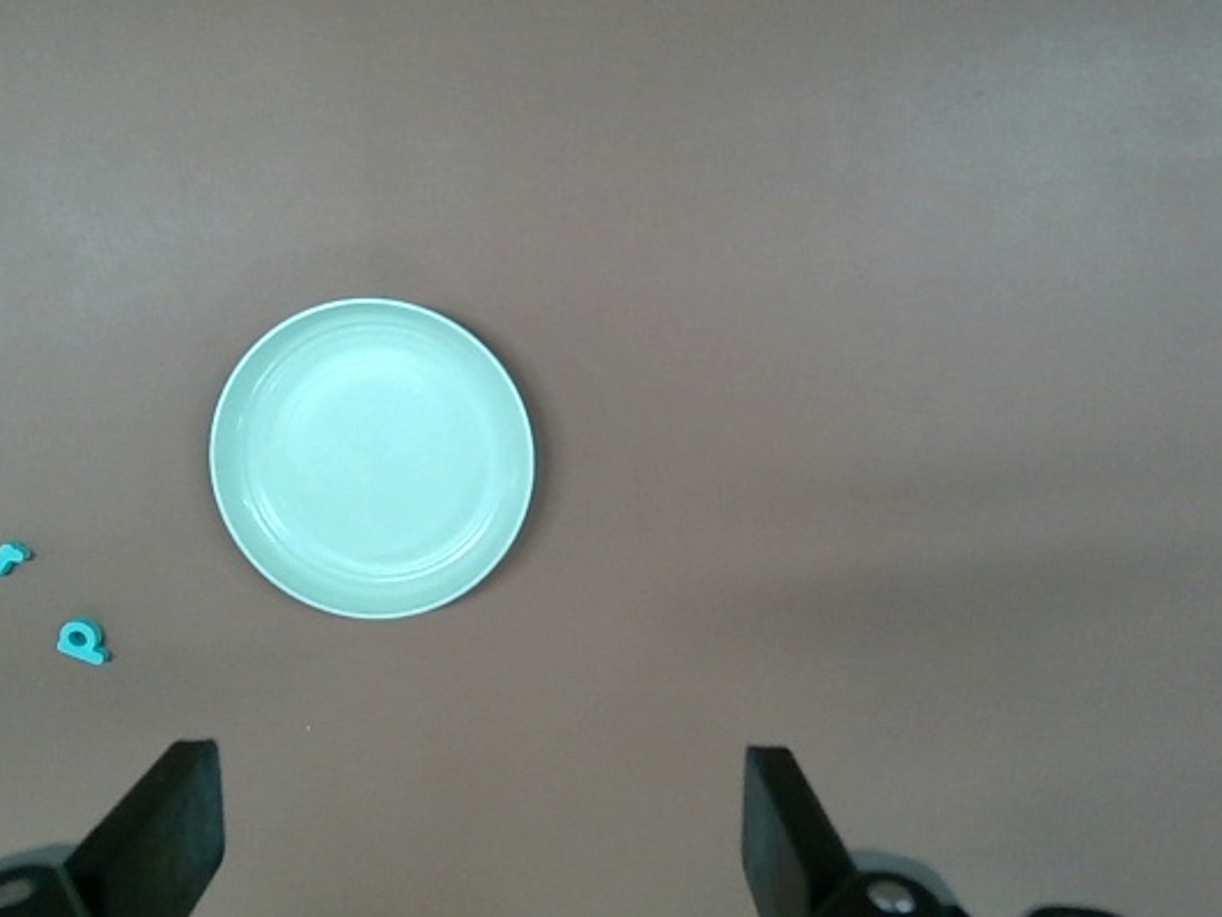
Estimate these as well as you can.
To fit around the green plate, the fingers should spread 20 cm.
The depth of the green plate is 56 cm.
